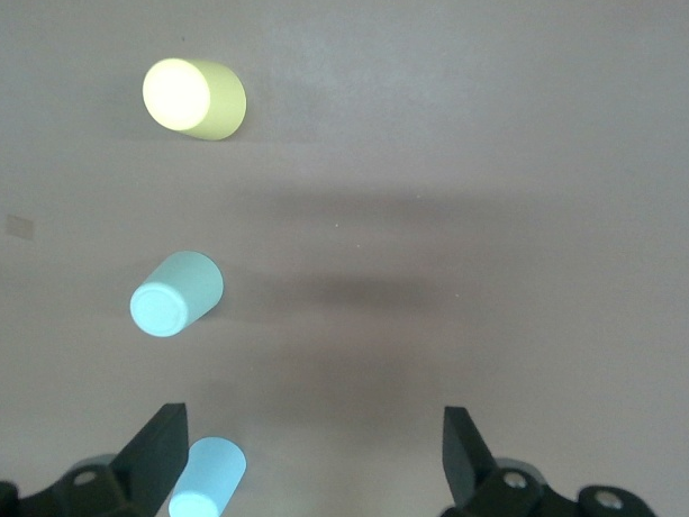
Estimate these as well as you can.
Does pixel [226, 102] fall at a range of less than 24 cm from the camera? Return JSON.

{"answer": false}

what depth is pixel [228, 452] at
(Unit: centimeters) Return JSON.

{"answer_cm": 54.0}

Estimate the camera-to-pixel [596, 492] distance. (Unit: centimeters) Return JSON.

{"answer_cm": 9.9}

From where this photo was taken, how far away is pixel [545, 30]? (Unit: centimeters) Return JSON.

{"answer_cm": 40.5}

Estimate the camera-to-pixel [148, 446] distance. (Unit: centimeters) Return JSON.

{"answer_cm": 12.1}

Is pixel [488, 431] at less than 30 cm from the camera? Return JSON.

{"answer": false}

